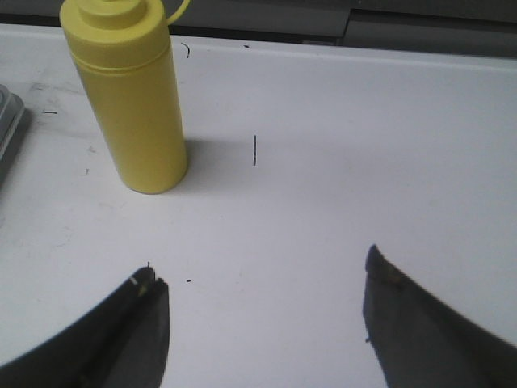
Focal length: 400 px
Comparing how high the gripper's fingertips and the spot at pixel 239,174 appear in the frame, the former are lower.
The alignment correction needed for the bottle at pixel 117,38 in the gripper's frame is 82 mm left and 69 mm up.
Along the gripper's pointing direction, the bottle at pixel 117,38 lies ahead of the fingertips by 143 mm.
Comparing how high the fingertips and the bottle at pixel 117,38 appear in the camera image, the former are lower.
